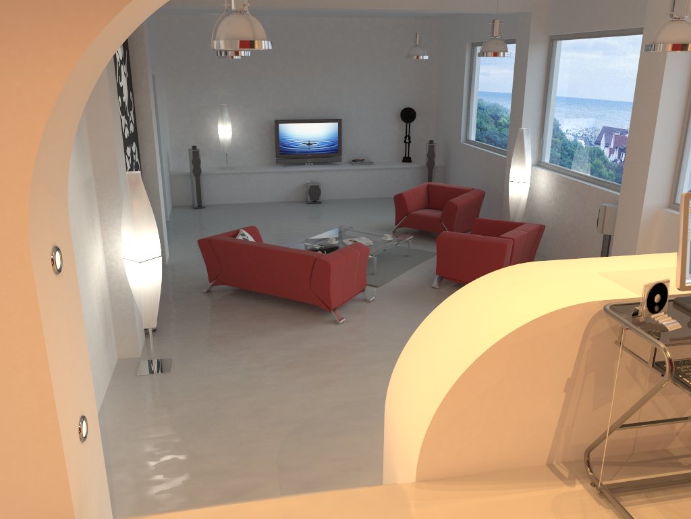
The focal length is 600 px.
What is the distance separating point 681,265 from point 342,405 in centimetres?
317

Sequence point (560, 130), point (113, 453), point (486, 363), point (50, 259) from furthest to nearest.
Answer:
point (560, 130), point (113, 453), point (486, 363), point (50, 259)

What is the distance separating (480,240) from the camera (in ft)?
22.7

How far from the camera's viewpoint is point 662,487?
7.90 feet

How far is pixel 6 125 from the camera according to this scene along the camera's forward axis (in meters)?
1.76

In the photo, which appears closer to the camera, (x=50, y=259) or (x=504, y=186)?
(x=50, y=259)

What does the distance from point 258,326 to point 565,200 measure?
4.45 metres

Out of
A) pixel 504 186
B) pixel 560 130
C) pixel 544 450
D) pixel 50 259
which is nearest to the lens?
pixel 50 259

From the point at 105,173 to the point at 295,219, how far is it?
5654 mm

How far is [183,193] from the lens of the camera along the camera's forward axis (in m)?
11.6

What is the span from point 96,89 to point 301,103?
756 cm

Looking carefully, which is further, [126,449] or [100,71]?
[126,449]

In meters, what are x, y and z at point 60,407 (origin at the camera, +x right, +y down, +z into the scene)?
(-1.00, 0.52, 2.10)

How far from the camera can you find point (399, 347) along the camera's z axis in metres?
5.84

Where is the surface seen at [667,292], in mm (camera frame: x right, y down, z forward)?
(1169, 119, 2176)

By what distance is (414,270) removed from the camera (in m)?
8.01

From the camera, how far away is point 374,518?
2.24m

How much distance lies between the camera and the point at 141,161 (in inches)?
306

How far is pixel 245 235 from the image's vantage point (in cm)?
710

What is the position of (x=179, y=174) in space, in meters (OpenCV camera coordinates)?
(-3.17, -1.62, 11.47)

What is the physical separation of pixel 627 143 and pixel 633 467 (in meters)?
4.73

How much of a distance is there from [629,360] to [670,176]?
444cm

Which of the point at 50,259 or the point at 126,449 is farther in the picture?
the point at 126,449
